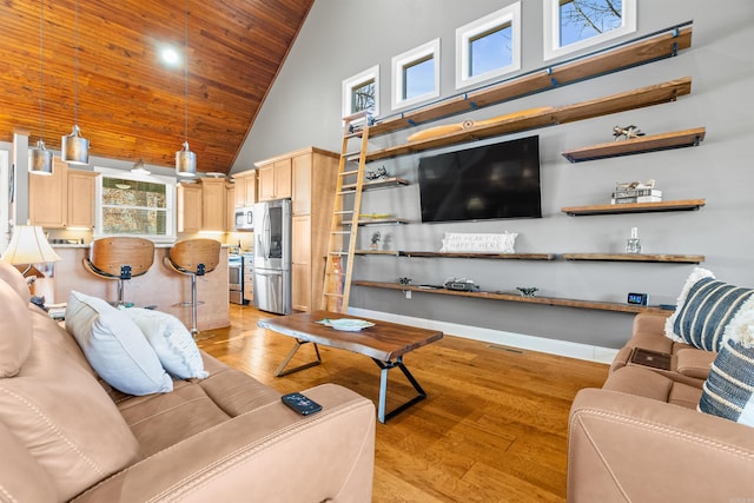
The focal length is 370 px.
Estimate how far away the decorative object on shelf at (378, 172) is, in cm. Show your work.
Edge pixels: (365, 177), (388, 172)
Physical size ≈ 31.3 cm
Size in pixels = √((388 - 365)² + (177 - 172)²) = 24 px
Depth = focal length · physical size / size in pixels = 370 · 31.3 / 24 = 482.5 cm
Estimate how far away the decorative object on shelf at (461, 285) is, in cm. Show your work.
Edge pixels: (443, 283), (479, 287)
Physical size ≈ 38.4 cm
Size in pixels = √((479 - 443)² + (287 - 283)²) = 36 px
Depth = focal length · physical size / size in pixels = 370 · 38.4 / 36 = 394.7 cm
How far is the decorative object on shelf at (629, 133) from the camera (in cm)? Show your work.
Edge pixels: (613, 136), (644, 132)
Physical size ≈ 25.8 cm
Size in pixels = √((644 - 613)² + (136 - 132)²) = 31 px
Depth = focal length · physical size / size in pixels = 370 · 25.8 / 31 = 307.9 cm
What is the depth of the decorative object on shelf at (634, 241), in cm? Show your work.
Edge pixels: (633, 227), (633, 253)
Physical size ≈ 21.8 cm
Size in pixels = 253 - 227 = 26 px
Depth = focal length · physical size / size in pixels = 370 · 21.8 / 26 = 310.2 cm
